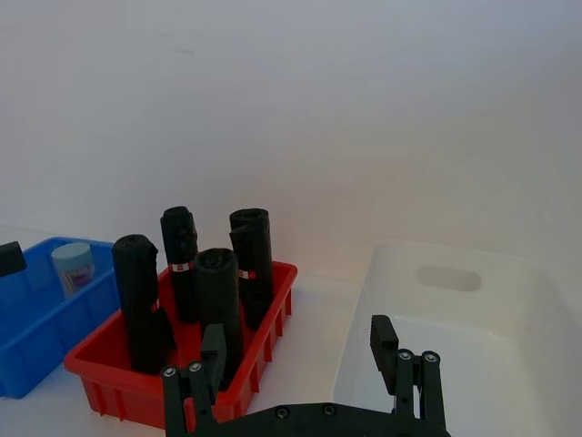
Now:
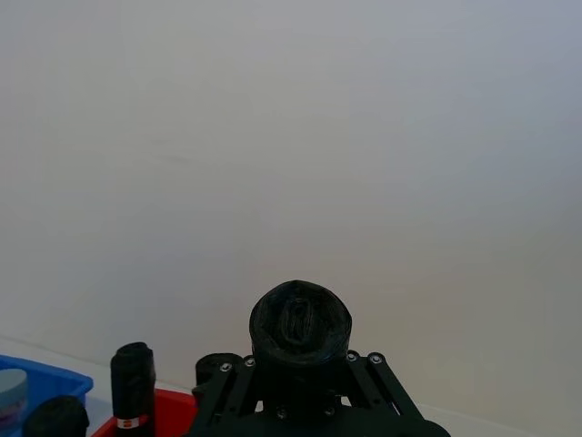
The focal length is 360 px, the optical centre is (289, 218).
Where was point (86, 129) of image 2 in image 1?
[98, 30]
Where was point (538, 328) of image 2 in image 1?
[511, 177]
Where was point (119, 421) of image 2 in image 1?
[174, 266]
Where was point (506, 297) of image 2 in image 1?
[486, 153]
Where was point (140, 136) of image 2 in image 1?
[151, 32]
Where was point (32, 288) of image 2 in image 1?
[71, 189]
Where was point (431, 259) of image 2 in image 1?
[422, 125]
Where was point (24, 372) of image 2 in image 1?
[87, 244]
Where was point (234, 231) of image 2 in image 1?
[247, 117]
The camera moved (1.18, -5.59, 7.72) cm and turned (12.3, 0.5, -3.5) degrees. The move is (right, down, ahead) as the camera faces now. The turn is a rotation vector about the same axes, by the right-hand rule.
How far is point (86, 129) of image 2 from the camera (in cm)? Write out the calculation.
Same point in image 1: (98, 30)
Lens distortion: small
With the camera's turn undone = (98, 30) rotated by (-12.3, -0.5, 3.5) degrees = (119, 109)
Parallax in x = 119 - 86 = 33 px
Pixels from centre = 119 - 289 = -170 px
Depth = (focal length · move right - pixels from centre · move ahead) / parallax = (360 · 1.18 - (-170) · 7.72) / 33 = (424.8 - (-1312.4)) / 33 = 1737.2 / 33 = 52.6 cm
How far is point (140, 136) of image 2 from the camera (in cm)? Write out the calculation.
Same point in image 1: (151, 32)
Lens distortion: small
With the camera's turn undone = (151, 32) rotated by (-12.3, -0.5, 3.5) degrees = (167, 114)
Parallax in x = 167 - 140 = 27 px
Pixels from centre = 167 - 289 = -122 px
Depth = (focal length · move right - pixels from centre · move ahead) / parallax = (360 · 1.18 - (-122) · 7.72) / 27 = (424.8 - (-941.84)) / 27 = 1366.64 / 27 = 50.6 cm
